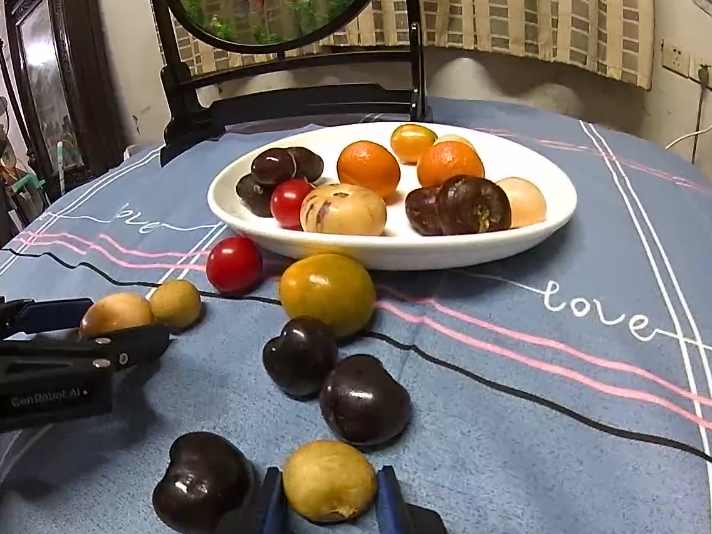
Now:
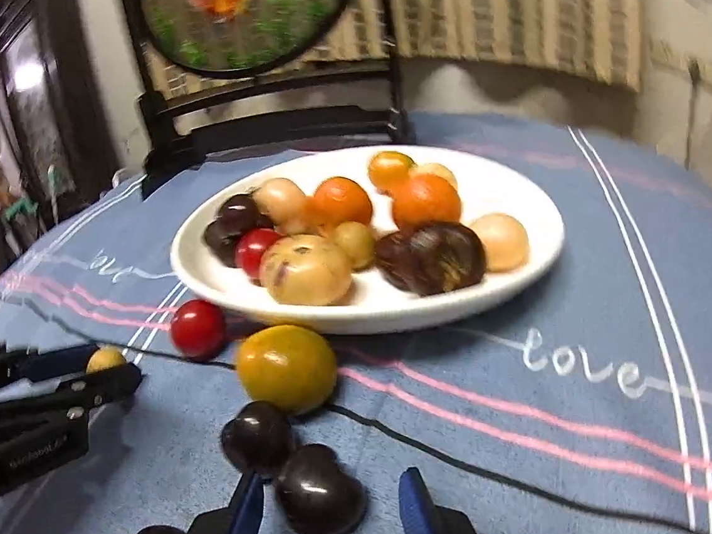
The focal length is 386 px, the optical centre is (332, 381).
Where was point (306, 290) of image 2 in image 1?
[346, 228]
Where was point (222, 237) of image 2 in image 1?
[256, 187]
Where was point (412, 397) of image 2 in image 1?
[444, 327]
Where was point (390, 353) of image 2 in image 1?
[422, 292]
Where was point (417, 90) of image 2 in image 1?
[433, 78]
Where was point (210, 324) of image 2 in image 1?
[248, 260]
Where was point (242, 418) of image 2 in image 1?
[286, 332]
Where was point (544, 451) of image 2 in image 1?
[568, 378]
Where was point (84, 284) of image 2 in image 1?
[111, 233]
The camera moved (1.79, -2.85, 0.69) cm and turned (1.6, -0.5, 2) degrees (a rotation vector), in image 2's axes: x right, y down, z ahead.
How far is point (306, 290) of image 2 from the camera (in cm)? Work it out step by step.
In image 1: (346, 228)
Lens distortion: too large to triangulate
Depth: about 17.8 cm
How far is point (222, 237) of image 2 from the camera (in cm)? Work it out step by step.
In image 1: (256, 187)
Lens distortion: too large to triangulate
Depth: about 23.2 cm
